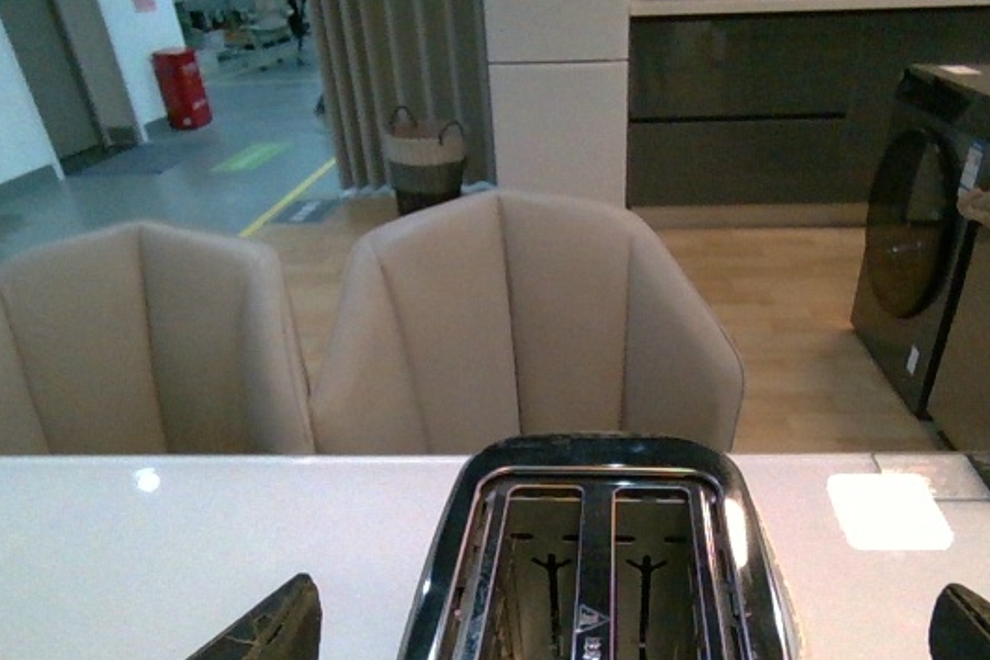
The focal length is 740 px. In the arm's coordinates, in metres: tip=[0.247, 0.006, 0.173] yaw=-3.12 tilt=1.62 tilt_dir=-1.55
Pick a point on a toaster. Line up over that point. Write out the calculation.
Toaster: pixel (591, 636)
Going straight down, the gripper lands: below the image
Offset right in the image ≈ -0.001 m
Offset up in the image ≈ 0.146 m
Image right, in the arm's axes = (cos(yaw), sin(yaw)) = (cos(-3.12), sin(-3.12)) = (-1.000, -0.022)
Image up, in the arm's axes = (-sin(yaw), cos(yaw)) = (0.022, -1.000)
Move = offset right · image right + offset up · image up = -0.001 · (-1.000, -0.022) + 0.146 · (0.022, -1.000) = (0.004, -0.146) m
New position = tip + move = (0.247, 0.006) + (0.004, -0.146) = (0.251, -0.140) m
Length of the move = √(0.004² + (-0.146)²) = 0.146 m
Lined up before the move (within 0.02 m)? 0.146 ≥ 0.02, so no
